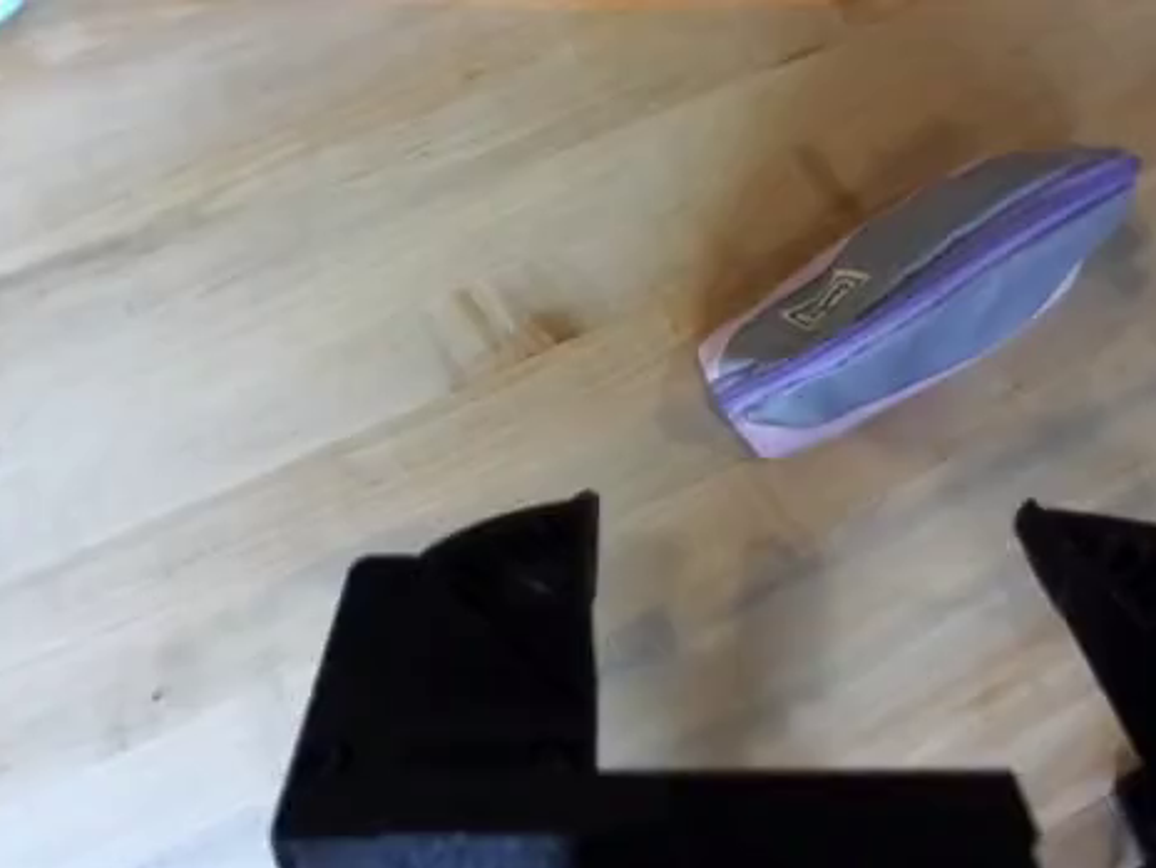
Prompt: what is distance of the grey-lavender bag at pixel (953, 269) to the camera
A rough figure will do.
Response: Around 0.38 m.

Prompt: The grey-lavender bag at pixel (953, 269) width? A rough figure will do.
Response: 0.08 m wide.

